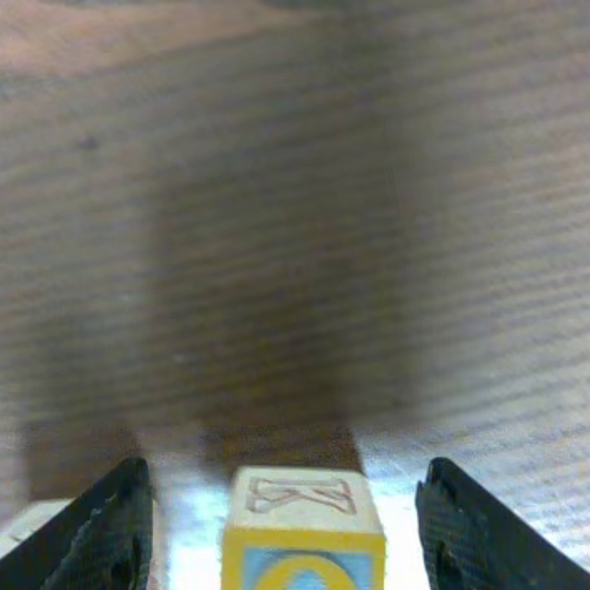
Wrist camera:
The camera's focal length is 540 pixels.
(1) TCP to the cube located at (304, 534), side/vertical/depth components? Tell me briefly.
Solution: 0.5 cm to the right, 0.2 cm down and 0.8 cm back to get there.
